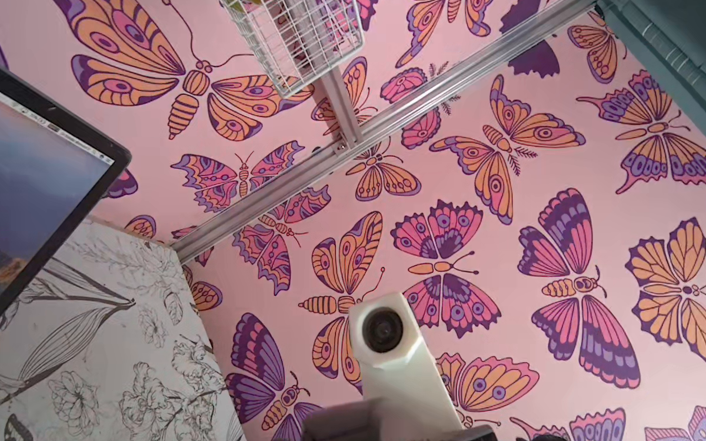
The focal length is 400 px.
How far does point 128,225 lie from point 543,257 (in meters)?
0.694

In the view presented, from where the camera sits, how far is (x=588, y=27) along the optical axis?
2.456 feet

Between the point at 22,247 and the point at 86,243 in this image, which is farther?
the point at 86,243

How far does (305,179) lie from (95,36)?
0.408 metres

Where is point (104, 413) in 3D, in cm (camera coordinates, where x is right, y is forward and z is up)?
(-26.2, 42.1, -19.3)

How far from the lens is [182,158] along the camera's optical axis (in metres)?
0.611

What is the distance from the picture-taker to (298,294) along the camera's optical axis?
740 millimetres

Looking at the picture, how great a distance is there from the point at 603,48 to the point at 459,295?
0.509 metres

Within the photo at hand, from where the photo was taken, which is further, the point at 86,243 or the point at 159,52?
the point at 86,243

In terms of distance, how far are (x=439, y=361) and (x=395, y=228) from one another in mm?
233

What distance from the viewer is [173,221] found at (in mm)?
717

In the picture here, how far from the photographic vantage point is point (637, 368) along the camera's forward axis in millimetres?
586

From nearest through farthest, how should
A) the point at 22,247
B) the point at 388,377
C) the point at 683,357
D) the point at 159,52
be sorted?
the point at 388,377, the point at 22,247, the point at 159,52, the point at 683,357

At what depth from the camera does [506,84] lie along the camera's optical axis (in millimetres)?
756

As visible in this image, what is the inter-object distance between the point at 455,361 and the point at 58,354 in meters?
0.535

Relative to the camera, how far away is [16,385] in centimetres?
35.5

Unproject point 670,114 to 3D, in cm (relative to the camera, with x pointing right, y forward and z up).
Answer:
(55.1, 67.3, 17.0)

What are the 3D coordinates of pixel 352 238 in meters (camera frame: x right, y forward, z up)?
(-0.002, 0.747, -0.034)

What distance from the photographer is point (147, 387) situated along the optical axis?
499mm

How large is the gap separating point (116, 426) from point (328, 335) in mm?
351

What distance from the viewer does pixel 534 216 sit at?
26.82 inches

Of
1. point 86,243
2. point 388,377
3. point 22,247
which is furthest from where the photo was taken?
point 86,243

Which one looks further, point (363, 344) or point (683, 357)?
point (683, 357)
